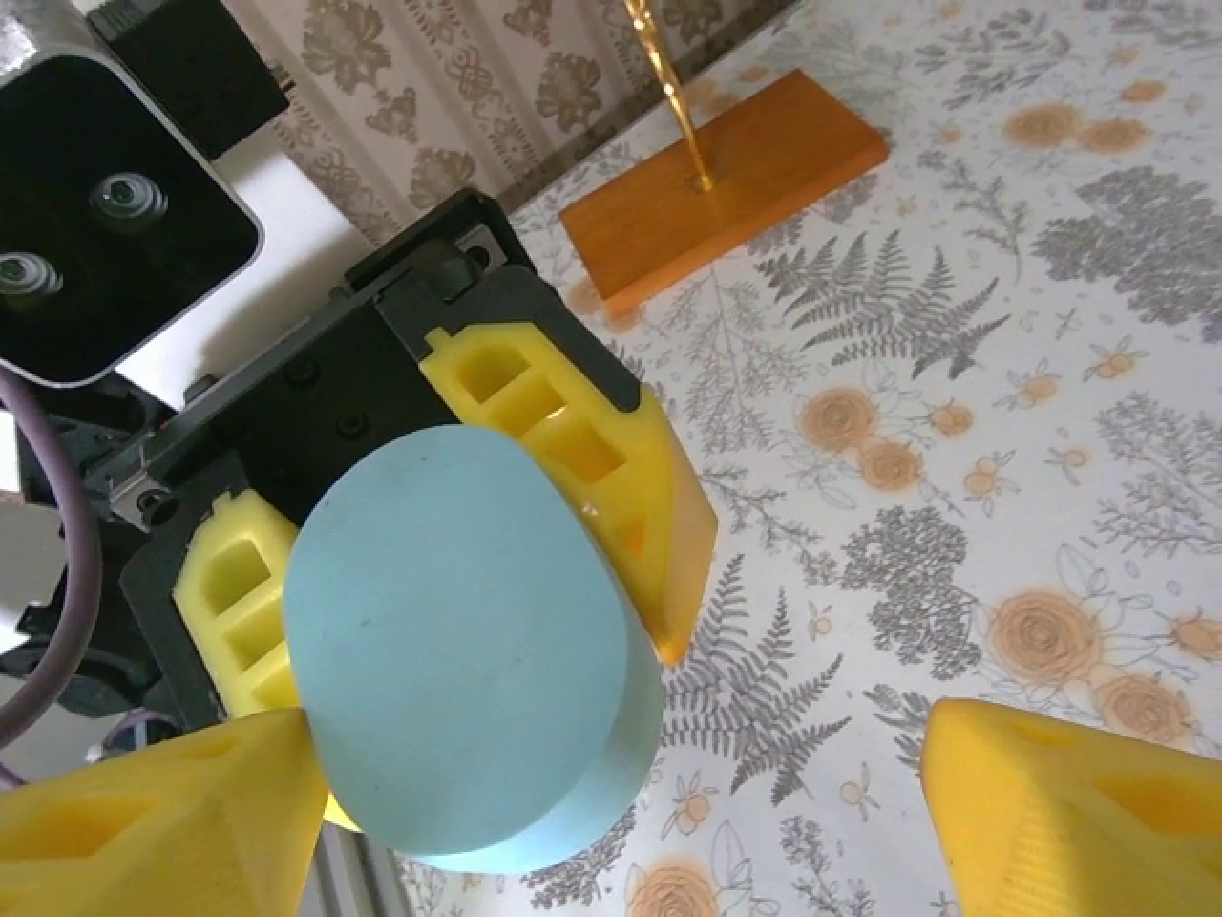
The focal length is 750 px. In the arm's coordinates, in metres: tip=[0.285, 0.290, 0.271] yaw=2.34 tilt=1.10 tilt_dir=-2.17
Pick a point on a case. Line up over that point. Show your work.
Case: at (470, 650)
Spot straight below the gripper: (626, 742)
Error right in the image ≈ -0.012 m
Error up in the image ≈ 0.008 m
Image right, in the arm's axes = (cos(yaw), sin(yaw)) = (cos(2.34), sin(2.34)) = (-0.696, 0.718)
Image up, in the arm's axes = (-sin(yaw), cos(yaw)) = (-0.718, -0.696)
Move = error right * image right + error up * image up = -0.012 * (-0.696, 0.718) + 0.008 * (-0.718, -0.696) = (0.003, -0.014) m
Goal = tip + move = (0.285, 0.290) + (0.003, -0.014) = (0.288, 0.276) m
Distance to move = sqrt(0.003^2 + (-0.014)^2) = 0.014 m
Lined up already (within 0.02 m)? 0.014 < 0.02, so yes
